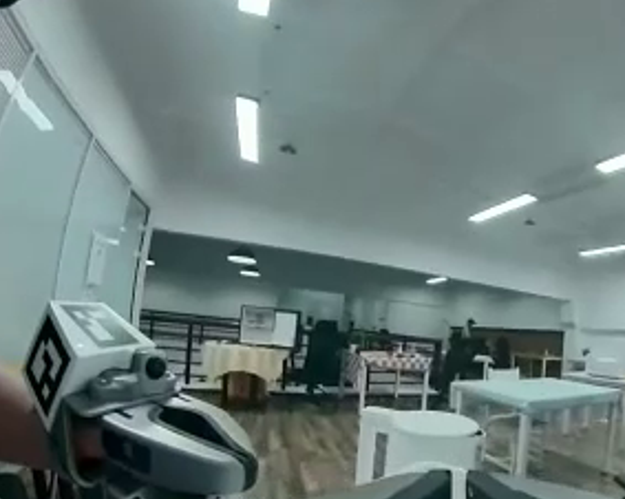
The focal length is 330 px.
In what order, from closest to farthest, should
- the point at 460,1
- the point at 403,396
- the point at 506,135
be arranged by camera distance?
1. the point at 460,1
2. the point at 506,135
3. the point at 403,396

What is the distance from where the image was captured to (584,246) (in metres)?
4.798

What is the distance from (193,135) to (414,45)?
3.401m

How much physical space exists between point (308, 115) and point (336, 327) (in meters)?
2.767

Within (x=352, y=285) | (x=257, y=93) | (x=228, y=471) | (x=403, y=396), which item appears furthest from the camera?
(x=352, y=285)

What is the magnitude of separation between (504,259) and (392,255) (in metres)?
2.115

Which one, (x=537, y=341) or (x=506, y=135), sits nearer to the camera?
(x=506, y=135)

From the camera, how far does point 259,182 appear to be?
209.71 inches

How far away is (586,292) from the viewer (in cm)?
492.2

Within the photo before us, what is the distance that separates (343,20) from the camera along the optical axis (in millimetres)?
2826

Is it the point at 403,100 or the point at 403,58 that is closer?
the point at 403,58

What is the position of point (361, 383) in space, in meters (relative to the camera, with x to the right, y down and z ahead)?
(0.520, 1.621, 3.899)

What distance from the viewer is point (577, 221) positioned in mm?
4731

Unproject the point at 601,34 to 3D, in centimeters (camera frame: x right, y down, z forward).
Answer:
(208.1, -192.2, 183.8)

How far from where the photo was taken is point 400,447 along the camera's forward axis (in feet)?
1.384

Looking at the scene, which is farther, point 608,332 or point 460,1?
point 608,332

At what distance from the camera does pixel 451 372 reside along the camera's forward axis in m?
4.061

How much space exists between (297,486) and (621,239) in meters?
6.111

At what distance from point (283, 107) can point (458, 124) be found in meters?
2.140

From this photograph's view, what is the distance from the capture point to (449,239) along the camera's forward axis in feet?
17.493

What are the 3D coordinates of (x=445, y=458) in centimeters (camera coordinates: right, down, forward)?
(16.4, 29.0, 38.1)

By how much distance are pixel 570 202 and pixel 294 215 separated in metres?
4.400

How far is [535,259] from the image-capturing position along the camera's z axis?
5.241m
